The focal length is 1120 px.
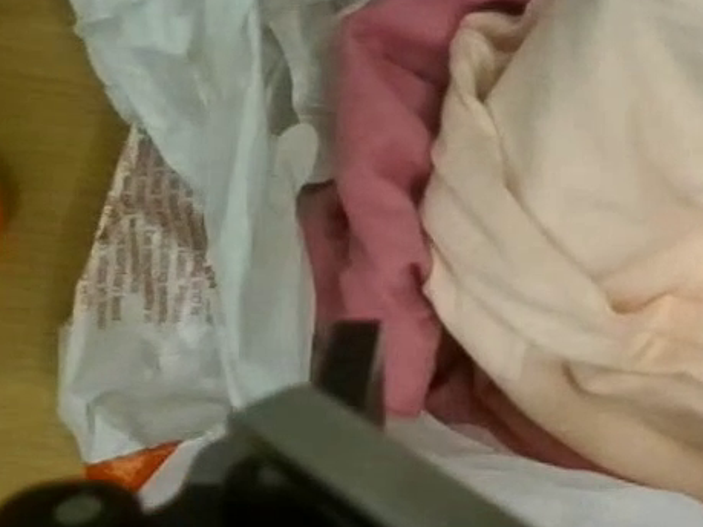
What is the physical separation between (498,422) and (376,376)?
22.0 centimetres

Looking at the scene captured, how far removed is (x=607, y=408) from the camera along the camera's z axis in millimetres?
330

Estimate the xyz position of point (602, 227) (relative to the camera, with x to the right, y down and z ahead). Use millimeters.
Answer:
(68, -10, 298)

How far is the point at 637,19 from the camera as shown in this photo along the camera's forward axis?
0.277 metres

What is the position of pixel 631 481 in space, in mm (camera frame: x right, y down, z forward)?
(86, 67, 339)

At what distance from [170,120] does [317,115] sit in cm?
4.2

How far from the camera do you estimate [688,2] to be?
27.4 cm

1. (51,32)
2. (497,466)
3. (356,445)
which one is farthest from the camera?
(51,32)

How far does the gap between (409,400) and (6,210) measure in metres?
0.157

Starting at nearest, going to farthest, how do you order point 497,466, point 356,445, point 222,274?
point 356,445 → point 222,274 → point 497,466

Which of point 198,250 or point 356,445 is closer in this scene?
point 356,445

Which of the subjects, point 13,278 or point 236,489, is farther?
point 13,278

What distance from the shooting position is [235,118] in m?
0.259

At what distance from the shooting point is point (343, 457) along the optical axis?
0.346ft

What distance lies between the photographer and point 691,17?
10.84 inches

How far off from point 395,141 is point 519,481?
10.7 centimetres

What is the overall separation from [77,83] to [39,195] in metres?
0.040

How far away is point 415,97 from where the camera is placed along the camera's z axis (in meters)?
0.317

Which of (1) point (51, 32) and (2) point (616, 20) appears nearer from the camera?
(2) point (616, 20)

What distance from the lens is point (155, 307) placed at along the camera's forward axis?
35.4 centimetres

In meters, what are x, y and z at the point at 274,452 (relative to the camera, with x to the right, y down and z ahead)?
(-0.007, 0.018, 0.108)

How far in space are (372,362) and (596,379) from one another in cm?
19.6

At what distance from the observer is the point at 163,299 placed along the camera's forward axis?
353mm
